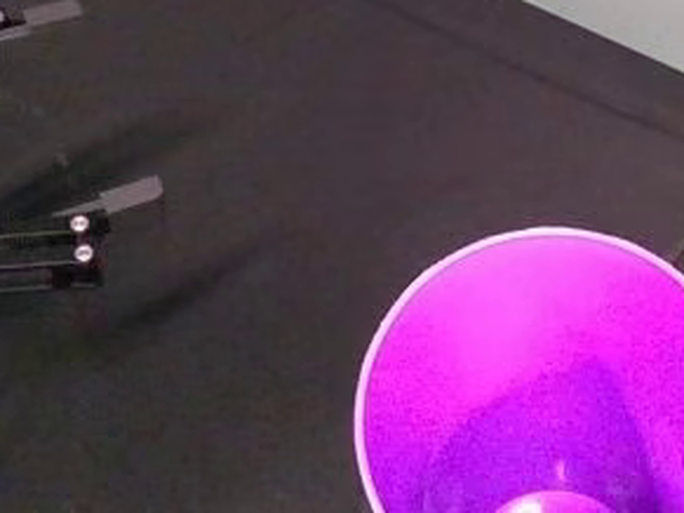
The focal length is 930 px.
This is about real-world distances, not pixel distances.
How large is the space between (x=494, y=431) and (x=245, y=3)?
420 millimetres

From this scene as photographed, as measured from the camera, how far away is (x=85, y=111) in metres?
0.501

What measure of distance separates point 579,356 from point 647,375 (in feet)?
0.044

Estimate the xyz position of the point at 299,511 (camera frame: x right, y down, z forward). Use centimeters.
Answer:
(-1.4, 8.8, 33.6)

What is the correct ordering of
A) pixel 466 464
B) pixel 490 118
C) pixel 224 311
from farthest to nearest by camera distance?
pixel 490 118 → pixel 224 311 → pixel 466 464

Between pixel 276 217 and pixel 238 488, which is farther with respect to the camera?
pixel 276 217

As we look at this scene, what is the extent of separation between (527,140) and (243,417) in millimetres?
191

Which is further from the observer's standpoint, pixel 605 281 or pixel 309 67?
pixel 309 67

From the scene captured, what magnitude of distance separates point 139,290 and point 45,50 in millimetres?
199

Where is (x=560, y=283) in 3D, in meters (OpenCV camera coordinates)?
(0.040, 0.005, 0.166)

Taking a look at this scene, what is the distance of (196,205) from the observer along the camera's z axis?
1.457 ft

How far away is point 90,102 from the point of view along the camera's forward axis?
1.658 ft

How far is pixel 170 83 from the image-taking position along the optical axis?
50.9 cm

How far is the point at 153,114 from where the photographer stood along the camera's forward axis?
0.494 m

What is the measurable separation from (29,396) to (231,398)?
0.079m

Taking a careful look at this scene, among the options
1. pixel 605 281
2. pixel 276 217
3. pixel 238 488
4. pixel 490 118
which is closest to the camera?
pixel 605 281

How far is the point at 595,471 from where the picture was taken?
0.190m

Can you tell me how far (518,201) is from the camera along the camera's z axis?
421 mm

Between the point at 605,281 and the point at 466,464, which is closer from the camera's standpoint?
the point at 605,281

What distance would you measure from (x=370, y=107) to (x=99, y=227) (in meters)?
0.207

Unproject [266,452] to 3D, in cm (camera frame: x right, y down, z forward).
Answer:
(-2.6, 7.1, 35.3)

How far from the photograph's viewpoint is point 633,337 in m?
0.166

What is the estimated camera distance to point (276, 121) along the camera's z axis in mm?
478
